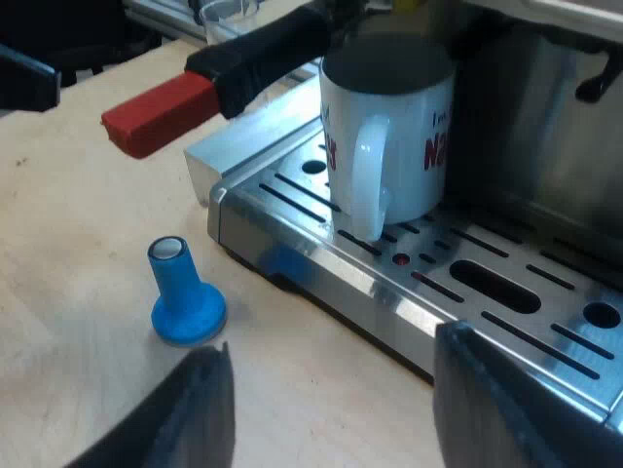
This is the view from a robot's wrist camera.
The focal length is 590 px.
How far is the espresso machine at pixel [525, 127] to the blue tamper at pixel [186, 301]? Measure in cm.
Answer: 23.8 cm.
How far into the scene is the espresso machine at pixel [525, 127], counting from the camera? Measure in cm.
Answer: 36.0 cm.
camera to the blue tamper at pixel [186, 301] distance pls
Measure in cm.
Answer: 38.9 cm.
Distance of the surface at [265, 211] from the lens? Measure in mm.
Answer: 411 mm.
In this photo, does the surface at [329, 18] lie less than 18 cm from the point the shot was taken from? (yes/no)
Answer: No.
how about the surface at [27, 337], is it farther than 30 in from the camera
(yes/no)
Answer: No.
